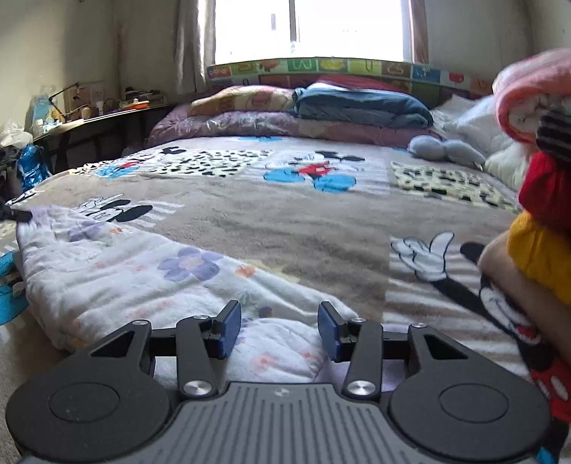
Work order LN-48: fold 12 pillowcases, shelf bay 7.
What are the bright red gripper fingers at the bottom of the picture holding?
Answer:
The gripper fingers are black, not red, and they are at a pale, floral-patterned cloth.
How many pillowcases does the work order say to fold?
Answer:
The work order says to fold 12 pillowcases.
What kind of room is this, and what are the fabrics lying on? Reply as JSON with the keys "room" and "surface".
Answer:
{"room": "bedroom", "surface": "bed with a cartoon-print cover"}
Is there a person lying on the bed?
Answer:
No, nobody is lying on the bed.
Could you check if the point at (259, 202) is closer to the camera than 0.24 m? Yes or no?
Answer:
No
